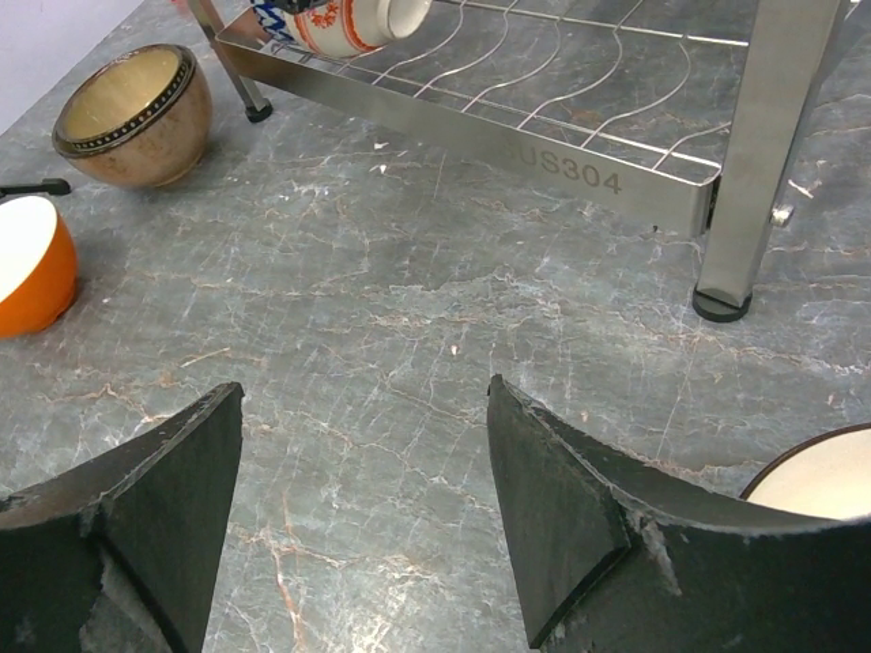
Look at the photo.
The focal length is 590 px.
[request] What's the straight-line gap from fingertip to the brown bowl at (129, 132)?
[reply] about 35.3 centimetres
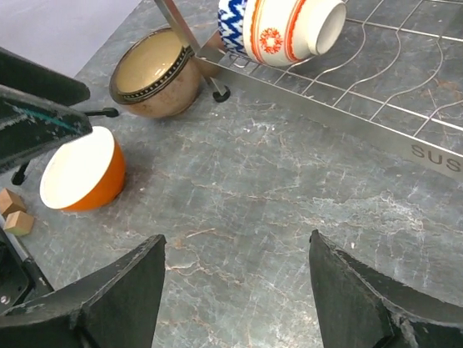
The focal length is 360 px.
[request] What's the straight-line gap from fingertip to the brown bowl at (155, 81)?
[reply] about 33.2 centimetres
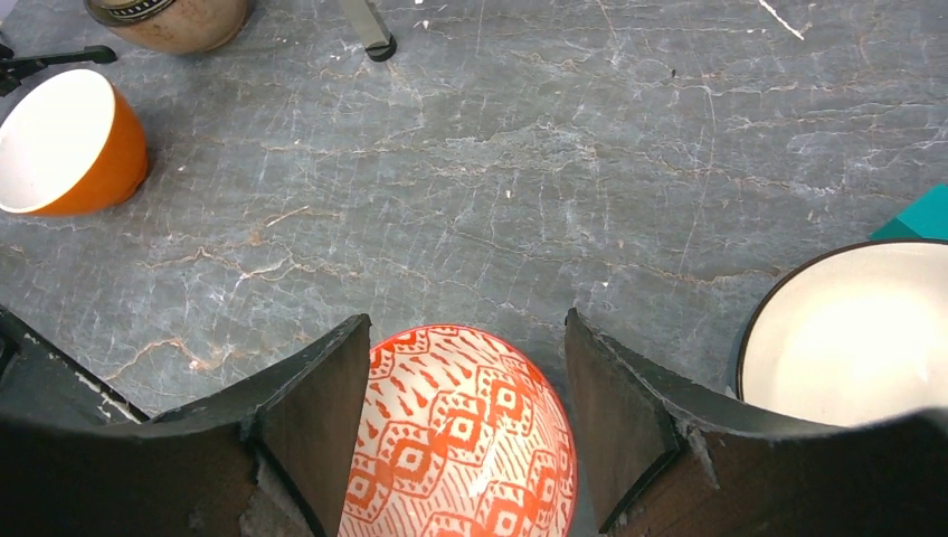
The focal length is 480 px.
[request] What's the straight-line gap from fingertip to the red-orange patterned bowl at (462, 470)?
[reply] about 12.5 centimetres
